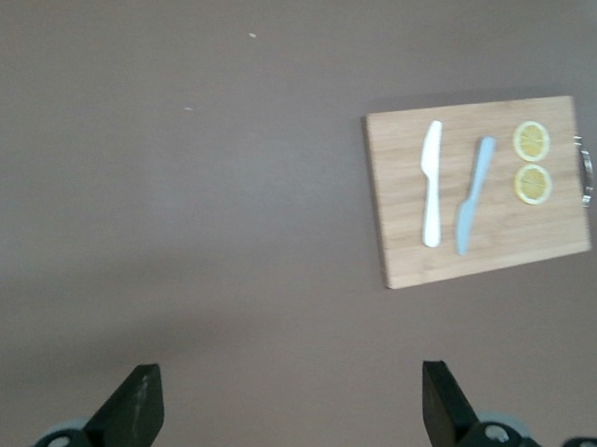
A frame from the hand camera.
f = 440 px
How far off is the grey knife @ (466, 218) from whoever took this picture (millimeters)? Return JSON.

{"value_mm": 613}

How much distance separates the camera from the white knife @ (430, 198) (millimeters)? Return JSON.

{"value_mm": 603}

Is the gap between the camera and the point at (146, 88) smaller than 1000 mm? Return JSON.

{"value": true}

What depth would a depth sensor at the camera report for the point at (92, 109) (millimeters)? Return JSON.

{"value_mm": 536}

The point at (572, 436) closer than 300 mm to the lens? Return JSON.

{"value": false}

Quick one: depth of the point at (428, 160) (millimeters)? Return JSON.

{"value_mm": 601}

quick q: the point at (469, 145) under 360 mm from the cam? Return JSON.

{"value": false}

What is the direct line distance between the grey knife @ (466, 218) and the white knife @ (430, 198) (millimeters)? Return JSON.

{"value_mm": 62}

